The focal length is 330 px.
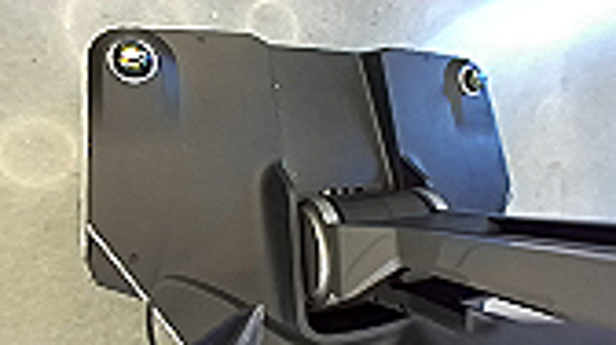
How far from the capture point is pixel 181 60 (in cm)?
43.0

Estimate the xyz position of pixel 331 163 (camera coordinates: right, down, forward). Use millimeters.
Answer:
(36, -14, 504)

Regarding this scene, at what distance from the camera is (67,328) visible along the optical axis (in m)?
0.632

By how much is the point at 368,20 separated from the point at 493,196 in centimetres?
56.6

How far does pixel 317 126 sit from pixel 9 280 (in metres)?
0.607

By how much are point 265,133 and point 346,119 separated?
0.496 ft

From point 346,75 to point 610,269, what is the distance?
1.508ft

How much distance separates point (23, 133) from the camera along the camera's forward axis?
622 mm

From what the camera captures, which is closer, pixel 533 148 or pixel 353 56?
pixel 353 56

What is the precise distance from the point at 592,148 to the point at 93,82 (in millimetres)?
1498

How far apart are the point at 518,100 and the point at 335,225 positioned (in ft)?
3.386

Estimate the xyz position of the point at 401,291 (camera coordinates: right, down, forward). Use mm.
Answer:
(88, 112, 313)

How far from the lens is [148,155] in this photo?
399mm

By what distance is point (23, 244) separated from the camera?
1.996 ft

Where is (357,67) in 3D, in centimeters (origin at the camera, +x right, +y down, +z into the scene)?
(8.6, -18.2, 57.7)

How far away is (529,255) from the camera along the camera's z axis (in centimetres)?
19.6

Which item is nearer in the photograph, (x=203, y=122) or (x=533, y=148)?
(x=203, y=122)

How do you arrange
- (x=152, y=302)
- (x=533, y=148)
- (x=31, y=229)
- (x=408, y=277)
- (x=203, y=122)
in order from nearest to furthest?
(x=408, y=277) < (x=152, y=302) < (x=203, y=122) < (x=31, y=229) < (x=533, y=148)

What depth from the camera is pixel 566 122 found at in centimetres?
114.7

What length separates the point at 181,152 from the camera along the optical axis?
1.348ft

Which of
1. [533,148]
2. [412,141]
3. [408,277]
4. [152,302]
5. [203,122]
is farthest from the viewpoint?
[533,148]

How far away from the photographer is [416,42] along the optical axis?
3.186 ft

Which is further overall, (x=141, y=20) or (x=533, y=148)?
(x=533, y=148)
